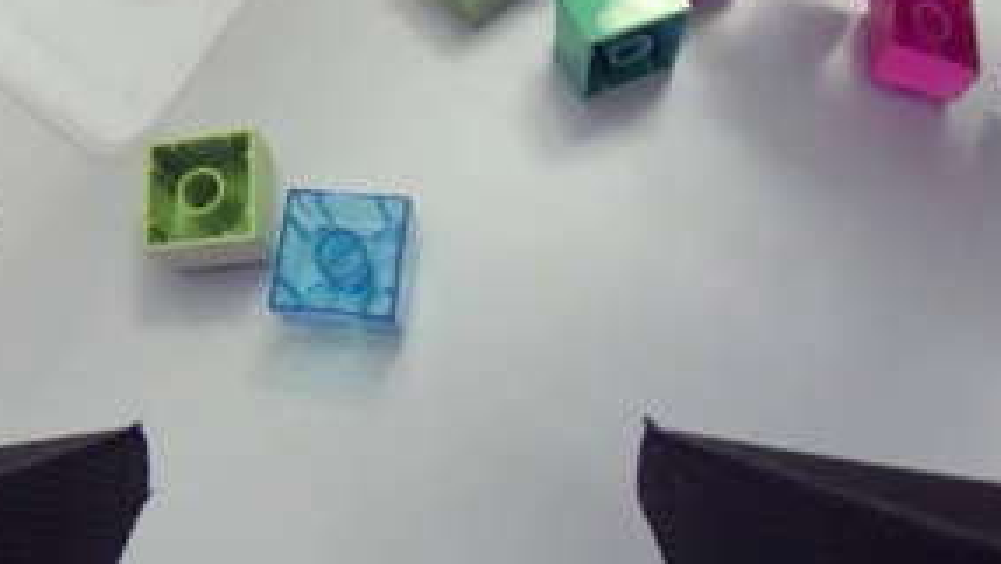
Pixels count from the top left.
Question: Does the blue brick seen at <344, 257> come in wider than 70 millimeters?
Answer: No.

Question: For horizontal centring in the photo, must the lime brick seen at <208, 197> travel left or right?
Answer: Right.

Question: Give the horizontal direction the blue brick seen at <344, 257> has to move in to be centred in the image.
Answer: Right.

